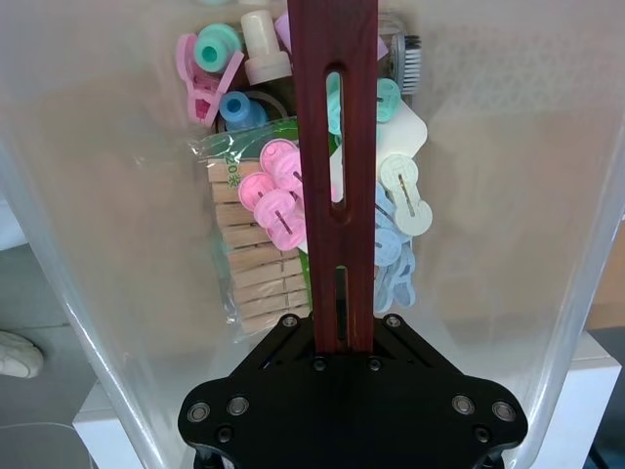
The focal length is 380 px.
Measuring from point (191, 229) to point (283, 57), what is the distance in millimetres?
139

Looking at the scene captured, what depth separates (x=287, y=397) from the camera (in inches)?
4.46

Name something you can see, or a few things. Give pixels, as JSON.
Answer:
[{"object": "handle", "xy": [337, 147]}]

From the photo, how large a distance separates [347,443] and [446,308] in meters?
0.27

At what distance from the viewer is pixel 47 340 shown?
1.01 m

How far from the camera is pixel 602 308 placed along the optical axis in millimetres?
362

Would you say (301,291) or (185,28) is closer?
(185,28)

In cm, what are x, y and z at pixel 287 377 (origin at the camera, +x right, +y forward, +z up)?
(-0.7, 12.0, -4.5)

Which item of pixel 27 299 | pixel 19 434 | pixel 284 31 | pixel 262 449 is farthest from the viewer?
pixel 19 434

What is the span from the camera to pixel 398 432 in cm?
10.2

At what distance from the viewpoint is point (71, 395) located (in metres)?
1.10

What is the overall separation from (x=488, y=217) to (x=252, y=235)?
0.617 ft

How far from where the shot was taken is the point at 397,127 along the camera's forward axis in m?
0.24

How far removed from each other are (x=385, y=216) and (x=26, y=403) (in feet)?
4.36

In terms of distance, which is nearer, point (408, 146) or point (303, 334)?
point (303, 334)

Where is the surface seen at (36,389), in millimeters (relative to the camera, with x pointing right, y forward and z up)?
(-786, 1089, -443)

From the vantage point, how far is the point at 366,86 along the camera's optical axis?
3.66 inches

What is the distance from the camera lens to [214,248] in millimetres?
294
